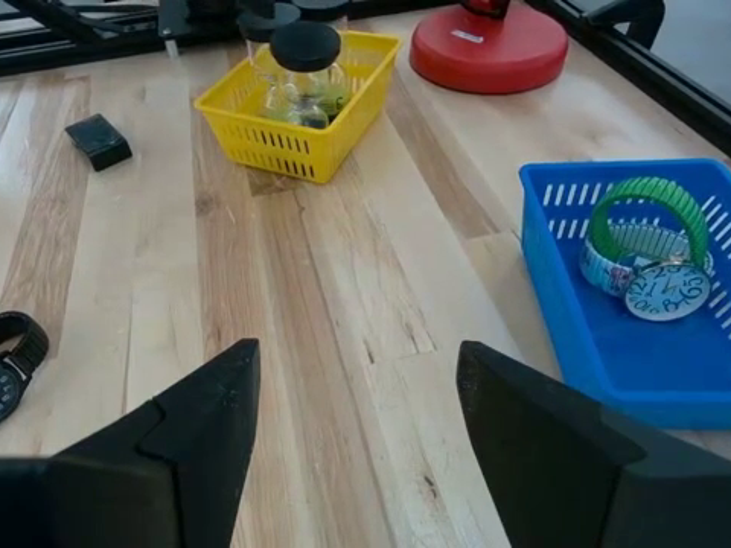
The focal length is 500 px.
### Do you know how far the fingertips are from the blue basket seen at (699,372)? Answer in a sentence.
The blue basket seen at (699,372) lies roughly 241 millimetres from the fingertips.

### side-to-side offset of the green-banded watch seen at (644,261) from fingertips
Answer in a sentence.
The side-to-side move that centers the gripper on the green-banded watch seen at (644,261) is 176 millimetres right.

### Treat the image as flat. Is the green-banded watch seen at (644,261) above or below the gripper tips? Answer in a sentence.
In the image, the green-banded watch seen at (644,261) is above the gripper tips.

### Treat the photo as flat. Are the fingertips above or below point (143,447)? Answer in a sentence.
In the photo, the fingertips are above point (143,447).

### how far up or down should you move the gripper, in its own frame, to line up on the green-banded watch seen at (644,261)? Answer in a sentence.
The up/down move of the end effector in its own frame that lines it up with the green-banded watch seen at (644,261) is 32 millimetres down.

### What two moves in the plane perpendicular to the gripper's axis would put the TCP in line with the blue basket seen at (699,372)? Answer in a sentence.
To line the gripper up with the blue basket seen at (699,372) in its own frame, it should move 190 millimetres right and 79 millimetres down.

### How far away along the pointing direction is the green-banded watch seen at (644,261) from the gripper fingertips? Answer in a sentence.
To be level with the green-banded watch seen at (644,261), the gripper must still advance 167 millimetres.

